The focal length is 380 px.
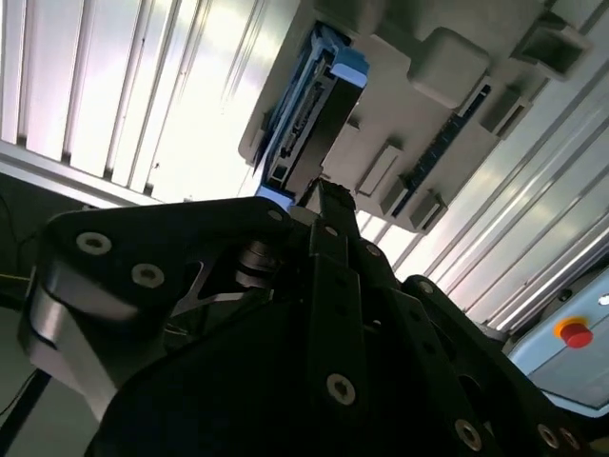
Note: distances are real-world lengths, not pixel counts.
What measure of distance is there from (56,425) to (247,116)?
4.796 feet

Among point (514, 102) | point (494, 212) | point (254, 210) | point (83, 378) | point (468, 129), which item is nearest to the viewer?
point (83, 378)

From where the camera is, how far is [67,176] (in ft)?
1.22

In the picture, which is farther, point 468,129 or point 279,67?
point 468,129

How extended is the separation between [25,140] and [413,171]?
36.7 cm

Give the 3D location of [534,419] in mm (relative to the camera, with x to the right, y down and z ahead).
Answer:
(51, 42, 81)

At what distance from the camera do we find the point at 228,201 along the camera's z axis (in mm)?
107

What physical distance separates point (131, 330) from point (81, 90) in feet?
1.10

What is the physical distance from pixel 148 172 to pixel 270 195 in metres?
0.22

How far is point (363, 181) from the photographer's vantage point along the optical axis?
35.6 cm

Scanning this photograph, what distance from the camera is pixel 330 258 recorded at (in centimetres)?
10.0

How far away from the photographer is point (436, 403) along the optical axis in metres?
0.07

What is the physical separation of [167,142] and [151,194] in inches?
2.41

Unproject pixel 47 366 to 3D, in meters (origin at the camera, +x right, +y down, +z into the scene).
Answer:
(-0.055, 0.030, 0.081)

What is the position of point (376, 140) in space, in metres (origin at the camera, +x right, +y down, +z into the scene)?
(0.066, -0.078, 0.341)

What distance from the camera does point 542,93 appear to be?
32.8cm

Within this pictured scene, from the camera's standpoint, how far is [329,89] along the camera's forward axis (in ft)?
0.57

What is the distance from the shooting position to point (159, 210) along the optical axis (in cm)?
9.1

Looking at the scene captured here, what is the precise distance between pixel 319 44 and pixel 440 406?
18.1 cm

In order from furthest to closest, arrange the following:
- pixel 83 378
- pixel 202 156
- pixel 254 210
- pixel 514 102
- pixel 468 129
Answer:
1. pixel 202 156
2. pixel 468 129
3. pixel 514 102
4. pixel 254 210
5. pixel 83 378

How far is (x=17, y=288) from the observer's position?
5.056ft

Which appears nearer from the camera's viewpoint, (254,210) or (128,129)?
(254,210)

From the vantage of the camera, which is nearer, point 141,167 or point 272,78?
point 272,78
